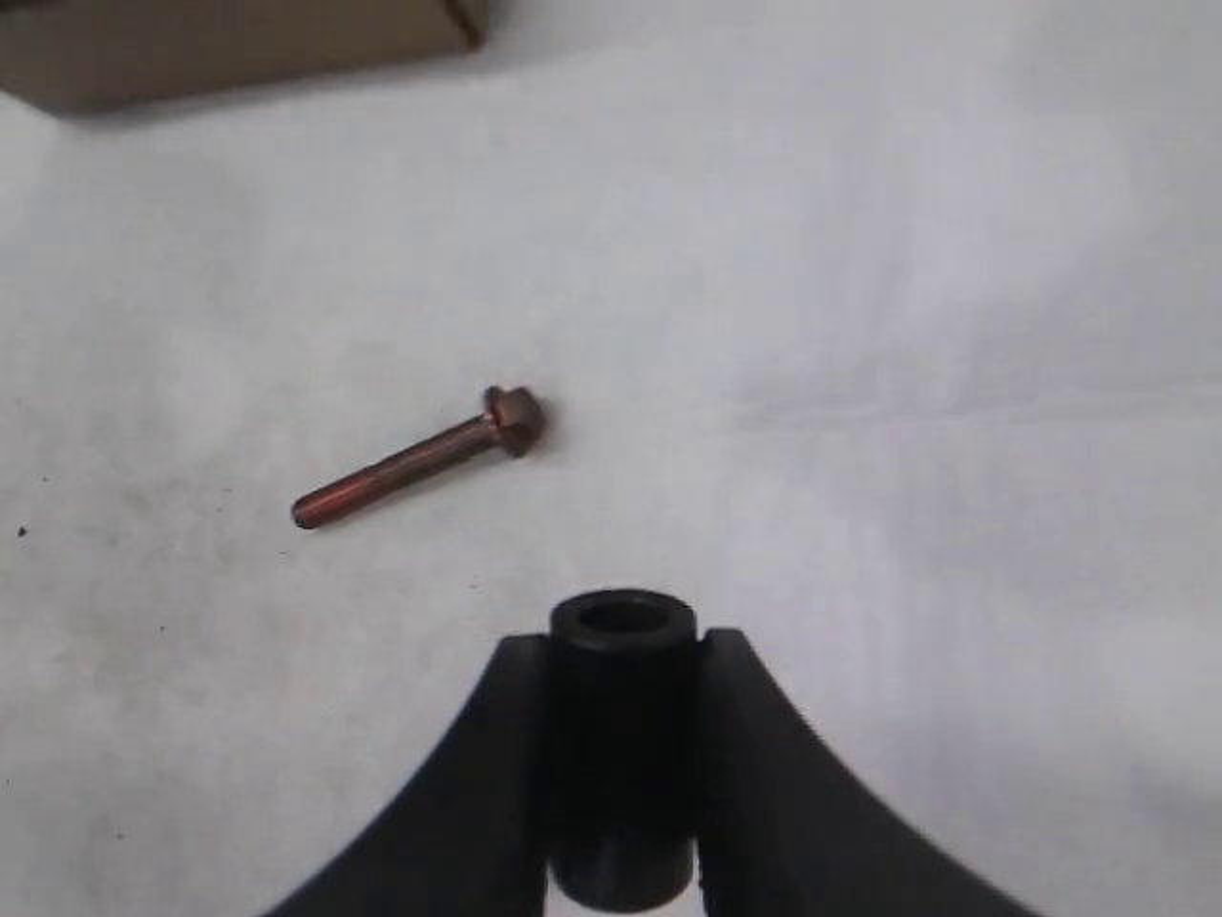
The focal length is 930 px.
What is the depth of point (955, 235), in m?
0.235
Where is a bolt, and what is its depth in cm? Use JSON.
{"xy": [419, 461], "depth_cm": 25.1}
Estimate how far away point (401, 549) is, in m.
0.258
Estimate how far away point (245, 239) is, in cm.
28.1
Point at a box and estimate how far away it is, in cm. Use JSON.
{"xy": [230, 44], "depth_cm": 26.2}
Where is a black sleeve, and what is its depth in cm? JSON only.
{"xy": [623, 738], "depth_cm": 10.0}
